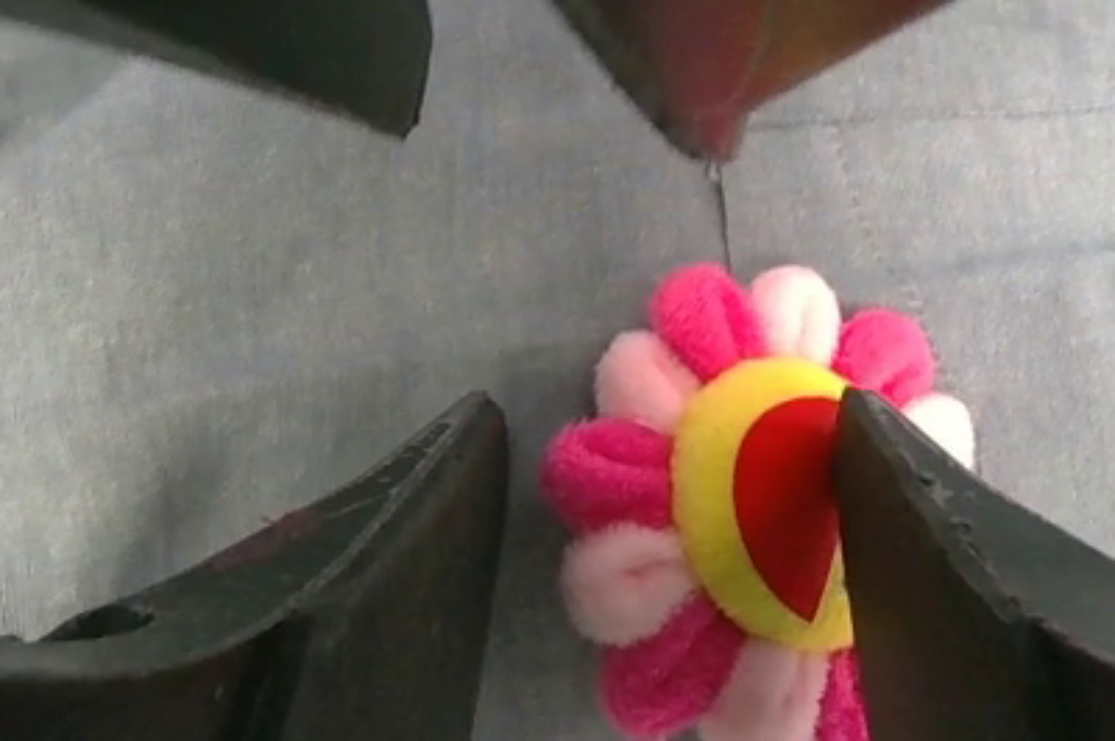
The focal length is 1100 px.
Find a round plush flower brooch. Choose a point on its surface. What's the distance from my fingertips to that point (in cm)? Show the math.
Where the fingertips would meet: at (669, 414), depth ≈ 14.9 cm
Round plush flower brooch: at (692, 494), depth ≈ 13.8 cm
Ahead = object depth - fingertip depth = 13.8 - 14.9 = -1.1 cm
Right of the fingertips ≈ 0.3 cm
Down from the fingertips ≈ 0.9 cm
Total distance = √(ahead² + right² + down²) = √((-1.1)² + 0.3² + 0.9²) = 1.5 cm
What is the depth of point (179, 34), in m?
0.078
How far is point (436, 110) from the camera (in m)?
0.152
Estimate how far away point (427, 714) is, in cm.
10.0
